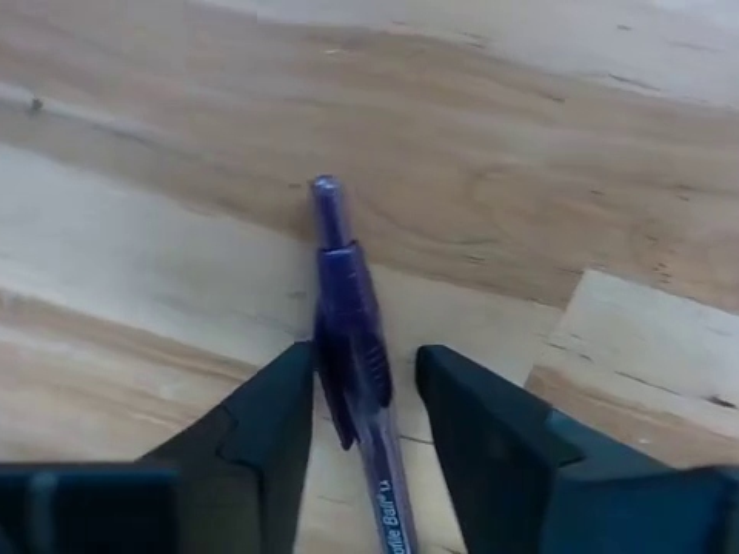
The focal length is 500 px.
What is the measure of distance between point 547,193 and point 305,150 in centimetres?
4.3

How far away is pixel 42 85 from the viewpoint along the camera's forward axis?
8.6cm

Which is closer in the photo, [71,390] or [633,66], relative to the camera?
[633,66]

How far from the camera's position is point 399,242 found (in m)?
0.093

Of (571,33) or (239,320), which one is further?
(239,320)

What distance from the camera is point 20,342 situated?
0.348ft

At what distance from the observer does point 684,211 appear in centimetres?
8.9

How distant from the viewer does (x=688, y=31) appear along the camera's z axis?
0.079 meters

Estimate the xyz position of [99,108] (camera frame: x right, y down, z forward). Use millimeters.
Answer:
(-49, -31, 87)

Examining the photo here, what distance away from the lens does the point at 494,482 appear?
0.248 feet

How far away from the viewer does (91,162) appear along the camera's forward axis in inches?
3.57

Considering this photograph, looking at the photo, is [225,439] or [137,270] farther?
[137,270]

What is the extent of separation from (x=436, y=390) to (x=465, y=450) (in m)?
0.014

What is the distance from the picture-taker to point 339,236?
0.092 metres

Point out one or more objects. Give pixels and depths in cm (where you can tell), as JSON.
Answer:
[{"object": "purple pen", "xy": [350, 333], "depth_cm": 9.5}, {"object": "barrel", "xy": [368, 439]}]

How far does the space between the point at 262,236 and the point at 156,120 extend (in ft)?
0.092

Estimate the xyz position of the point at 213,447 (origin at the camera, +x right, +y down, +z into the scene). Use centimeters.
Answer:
(-2.0, 2.1, 6.1)
